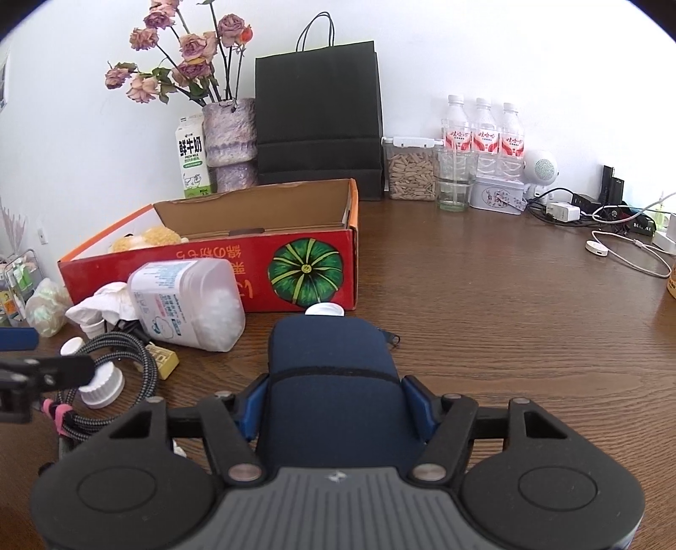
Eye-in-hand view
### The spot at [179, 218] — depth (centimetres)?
45.4

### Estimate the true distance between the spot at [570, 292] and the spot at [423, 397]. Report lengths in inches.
11.3

